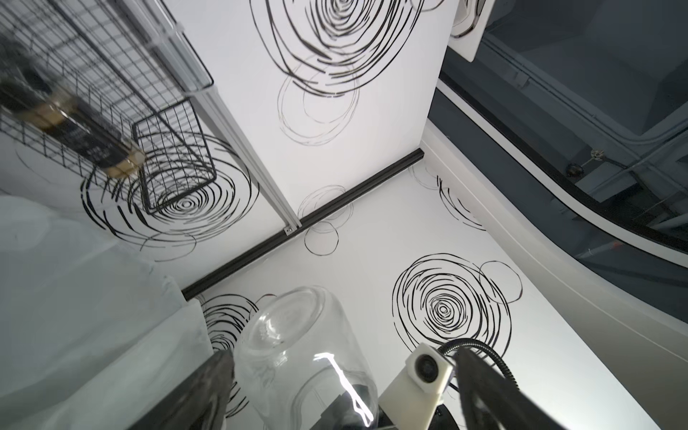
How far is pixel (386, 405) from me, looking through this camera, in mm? 229 mm
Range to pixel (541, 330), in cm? 64.3 cm
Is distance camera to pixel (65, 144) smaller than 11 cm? no
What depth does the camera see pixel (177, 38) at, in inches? 11.4 in
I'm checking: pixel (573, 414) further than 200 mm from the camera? yes
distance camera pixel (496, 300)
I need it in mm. 684 mm
